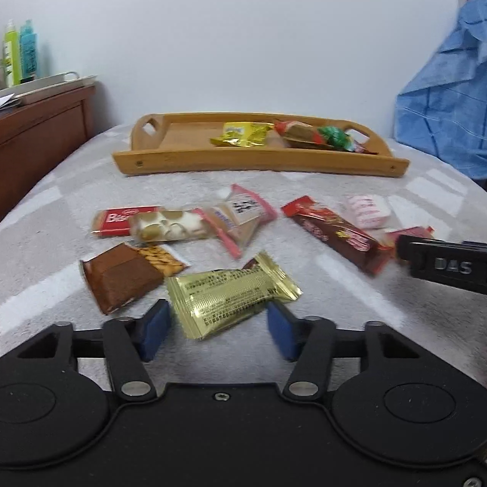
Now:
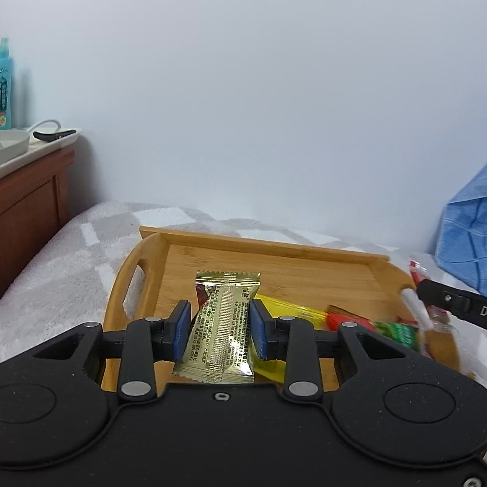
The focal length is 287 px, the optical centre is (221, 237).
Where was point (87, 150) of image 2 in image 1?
[102, 89]
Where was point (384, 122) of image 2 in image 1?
[322, 35]
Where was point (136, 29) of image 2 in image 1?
[128, 1]
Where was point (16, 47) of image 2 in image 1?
[35, 27]
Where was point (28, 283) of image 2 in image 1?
[71, 157]
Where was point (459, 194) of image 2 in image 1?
[407, 86]
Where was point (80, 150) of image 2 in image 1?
[96, 91]
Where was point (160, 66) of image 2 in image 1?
[149, 22]
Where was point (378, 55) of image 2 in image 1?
out of view
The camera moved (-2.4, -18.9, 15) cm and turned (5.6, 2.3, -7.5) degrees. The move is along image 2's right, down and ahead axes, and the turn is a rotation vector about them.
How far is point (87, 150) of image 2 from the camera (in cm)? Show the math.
Match in image 1: (102, 89)
Lens distortion: too large to triangulate
Depth by eye ≈ 50.2 cm
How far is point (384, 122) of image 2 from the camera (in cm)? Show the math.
Match in image 1: (322, 35)
Lens distortion: too large to triangulate
Depth by eye ≈ 45.2 cm
